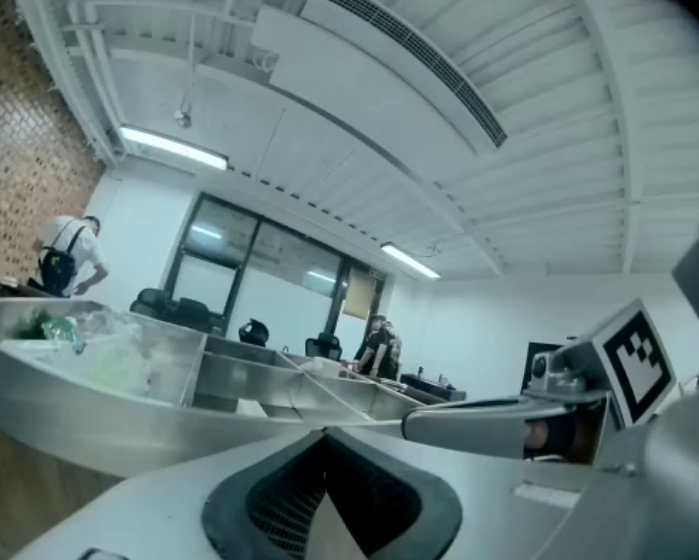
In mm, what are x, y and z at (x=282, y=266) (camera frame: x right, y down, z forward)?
(-975, -212, 3030)

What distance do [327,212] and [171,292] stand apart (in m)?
2.396

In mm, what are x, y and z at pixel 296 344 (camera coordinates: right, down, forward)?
(-785, 964, 3020)

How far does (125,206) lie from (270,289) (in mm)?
2207

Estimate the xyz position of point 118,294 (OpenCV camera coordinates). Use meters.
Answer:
(-2.578, 0.072, 1.595)

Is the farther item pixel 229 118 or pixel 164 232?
pixel 164 232

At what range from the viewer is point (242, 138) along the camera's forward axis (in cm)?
187.6

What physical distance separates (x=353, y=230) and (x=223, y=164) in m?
2.055

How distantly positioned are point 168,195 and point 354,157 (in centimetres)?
223.7

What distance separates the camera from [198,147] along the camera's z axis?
1480 millimetres

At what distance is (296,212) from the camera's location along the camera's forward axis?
2.853m

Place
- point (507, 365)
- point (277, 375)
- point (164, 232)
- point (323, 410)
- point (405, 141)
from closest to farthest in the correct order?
point (323, 410) → point (277, 375) → point (405, 141) → point (164, 232) → point (507, 365)

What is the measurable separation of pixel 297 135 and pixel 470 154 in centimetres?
146.2

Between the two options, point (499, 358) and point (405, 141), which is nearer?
point (405, 141)

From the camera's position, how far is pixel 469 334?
10.589ft

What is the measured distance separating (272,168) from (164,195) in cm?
139.4

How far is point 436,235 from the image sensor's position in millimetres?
2931

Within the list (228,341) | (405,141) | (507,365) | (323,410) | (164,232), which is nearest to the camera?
(323,410)

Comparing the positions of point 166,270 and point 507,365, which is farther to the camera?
point 507,365

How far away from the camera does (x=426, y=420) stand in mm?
118

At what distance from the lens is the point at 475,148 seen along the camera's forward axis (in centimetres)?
132.8

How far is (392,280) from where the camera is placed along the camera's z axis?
394.0 cm

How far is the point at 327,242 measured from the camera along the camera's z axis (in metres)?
3.370
